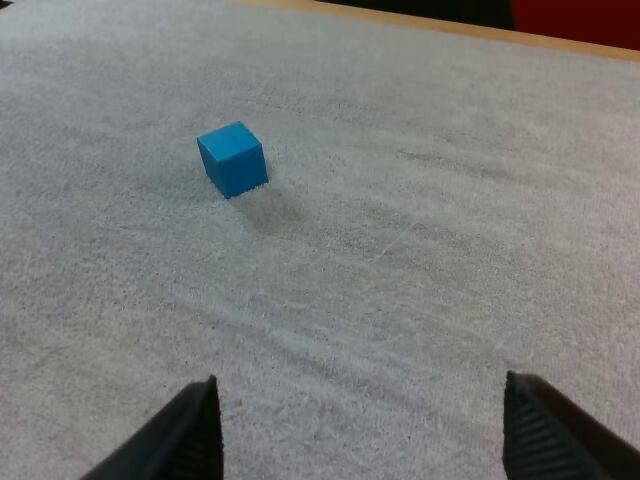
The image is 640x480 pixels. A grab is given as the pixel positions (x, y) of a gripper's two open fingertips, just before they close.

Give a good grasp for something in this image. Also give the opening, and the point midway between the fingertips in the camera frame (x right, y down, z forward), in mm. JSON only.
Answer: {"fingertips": [[200, 184], [267, 157]], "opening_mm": 62, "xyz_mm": [-77, -66, 507]}

